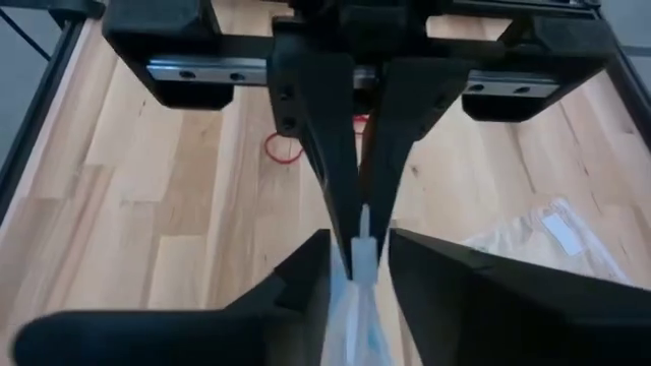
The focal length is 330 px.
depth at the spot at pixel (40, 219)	30 cm.
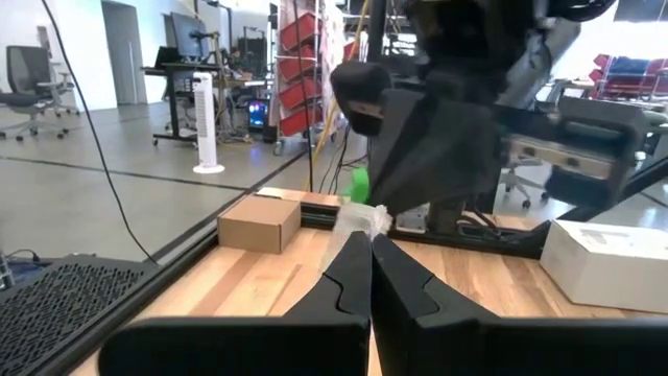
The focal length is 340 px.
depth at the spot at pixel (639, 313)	43 cm.
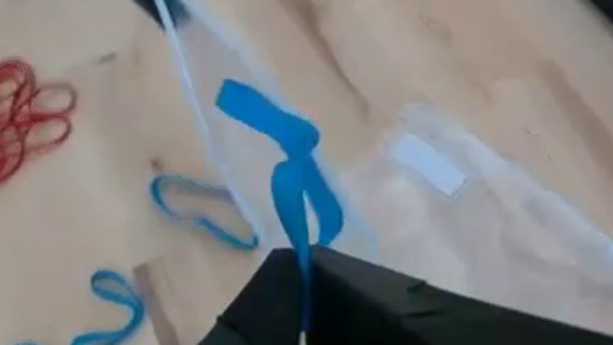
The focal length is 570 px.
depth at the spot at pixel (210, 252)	34 cm.
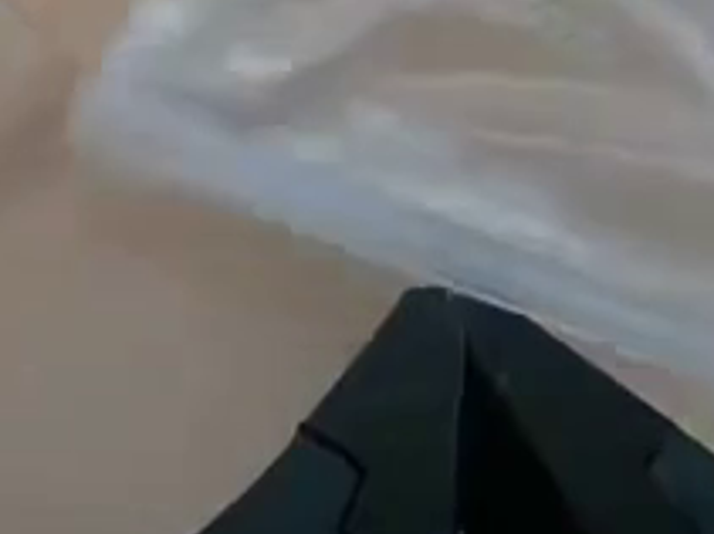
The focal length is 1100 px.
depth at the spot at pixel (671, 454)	7 cm.
